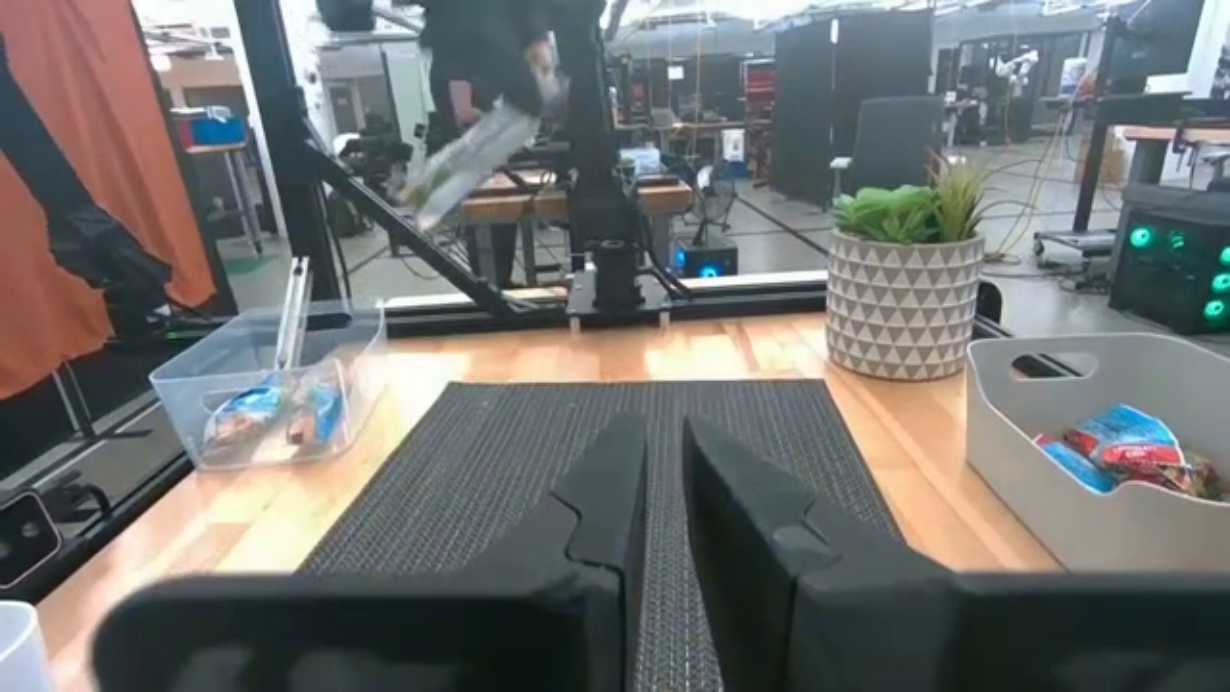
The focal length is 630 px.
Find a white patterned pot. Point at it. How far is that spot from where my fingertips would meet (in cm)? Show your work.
Where the fingertips would meet: pixel (671, 450), depth: about 10.9 cm
White patterned pot: pixel (904, 287), depth: about 53.0 cm
Forward = object depth - fingertip depth = 53.0 - 10.9 = 42.1 cm
Right of the fingertips: about 23.9 cm
Down from the fingertips: about -6.7 cm
Straight-line distance = sqrt(forward^2 + right^2 + down^2) = sqrt(42.1^2 + 23.9^2 + (-6.7)^2) = 48.9 cm
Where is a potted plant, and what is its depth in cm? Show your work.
Pixel: (908, 241)
Opposite edges: (894, 377), (916, 186)
Size in pixels = sqrt((916 - 894)^2 + (377 - 186)^2) = 192 px
True size: about 17.2 cm
Distance from the camera = focal length * true size / size in pixels = 630 * 17.2 / 192 = 56.4 cm
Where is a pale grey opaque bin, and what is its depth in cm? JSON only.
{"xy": [1138, 527], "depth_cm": 27.7}
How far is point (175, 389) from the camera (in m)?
0.462
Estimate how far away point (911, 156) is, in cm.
344.9
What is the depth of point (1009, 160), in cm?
420.8
